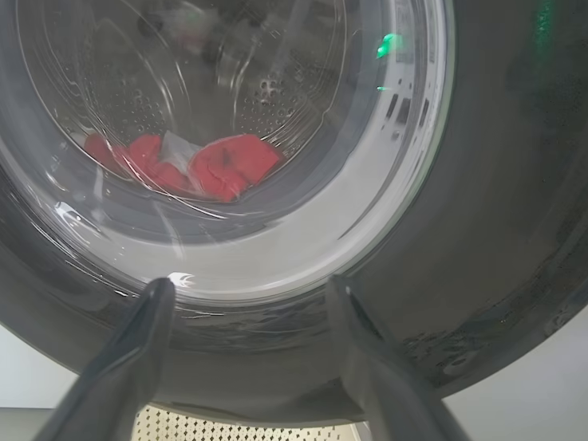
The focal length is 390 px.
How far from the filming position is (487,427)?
2.189 ft

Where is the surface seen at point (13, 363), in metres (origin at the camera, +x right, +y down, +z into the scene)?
(-0.333, 0.171, 0.420)

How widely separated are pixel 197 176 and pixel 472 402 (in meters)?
0.62

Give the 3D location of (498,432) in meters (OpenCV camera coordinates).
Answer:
(0.333, 0.349, 0.666)

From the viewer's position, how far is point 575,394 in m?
0.79

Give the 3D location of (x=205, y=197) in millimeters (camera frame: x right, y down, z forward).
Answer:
(-95, -24, 408)

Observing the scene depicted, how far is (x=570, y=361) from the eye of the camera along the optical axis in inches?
33.98

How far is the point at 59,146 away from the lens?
332 millimetres

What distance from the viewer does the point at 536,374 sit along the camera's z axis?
80.9 centimetres

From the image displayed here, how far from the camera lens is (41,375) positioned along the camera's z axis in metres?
0.44

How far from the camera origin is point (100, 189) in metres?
0.35

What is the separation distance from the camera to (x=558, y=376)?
0.82m

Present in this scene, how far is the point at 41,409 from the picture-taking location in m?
0.48
